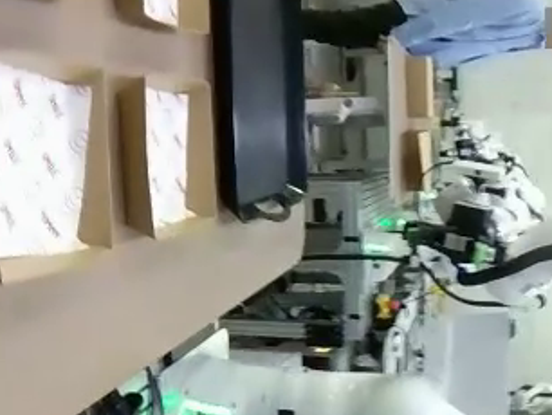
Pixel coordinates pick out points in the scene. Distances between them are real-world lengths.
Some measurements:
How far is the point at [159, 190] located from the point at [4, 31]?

roughly 24.0 cm

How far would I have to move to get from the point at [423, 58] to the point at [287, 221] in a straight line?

roughly 187.2 cm

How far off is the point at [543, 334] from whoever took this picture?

roughly 395.8 cm

